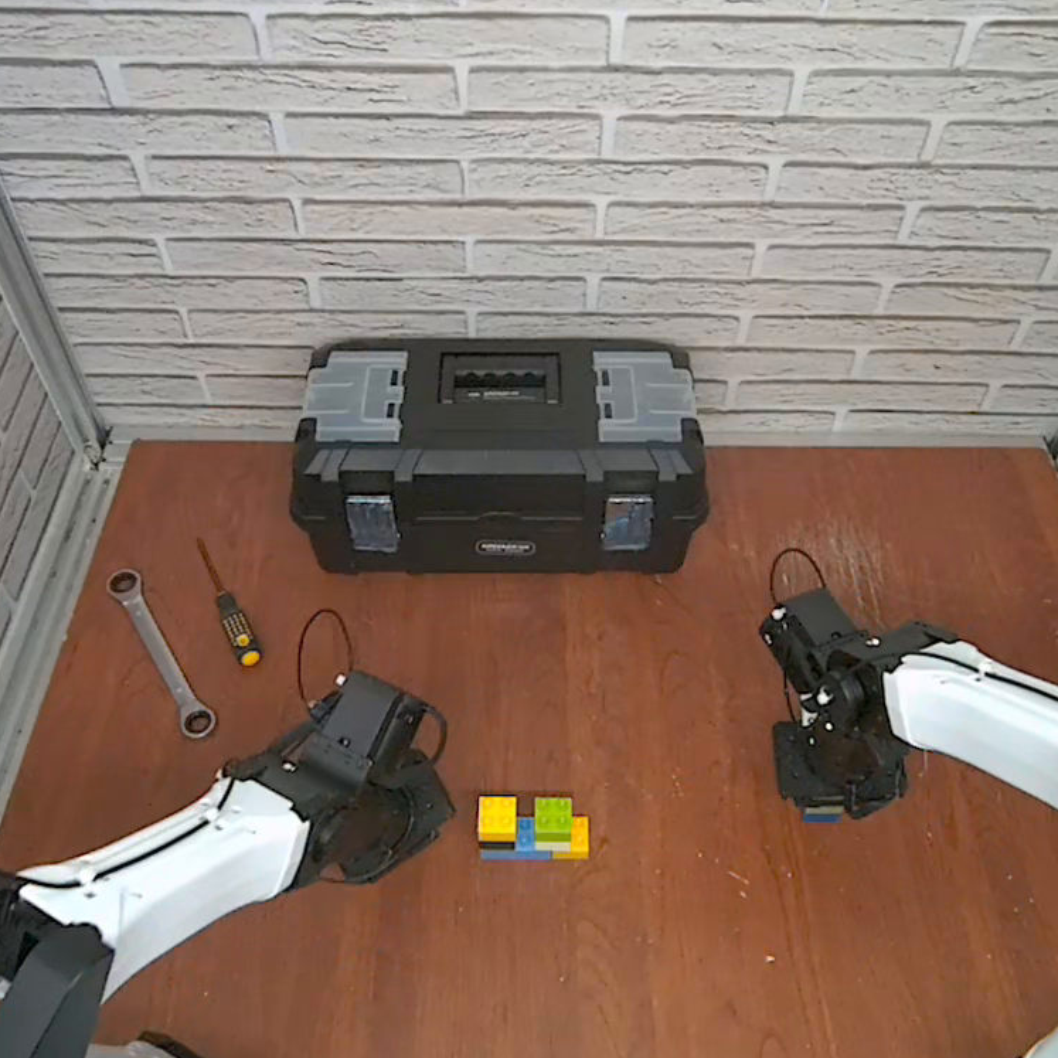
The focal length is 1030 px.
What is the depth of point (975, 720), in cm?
60.8
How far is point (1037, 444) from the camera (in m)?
1.26
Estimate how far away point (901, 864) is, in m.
0.91
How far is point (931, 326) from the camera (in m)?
1.16
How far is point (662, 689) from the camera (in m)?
1.02
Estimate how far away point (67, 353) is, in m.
1.16
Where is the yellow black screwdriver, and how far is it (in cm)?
(237, 629), 102.5 cm
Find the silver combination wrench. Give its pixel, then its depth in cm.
(194, 720), 98.6 cm
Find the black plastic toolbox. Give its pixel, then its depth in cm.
(412, 456), 97.0 cm
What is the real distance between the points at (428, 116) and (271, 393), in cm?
39.7
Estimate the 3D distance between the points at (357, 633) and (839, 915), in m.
0.53
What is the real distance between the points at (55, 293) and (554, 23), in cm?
60.9
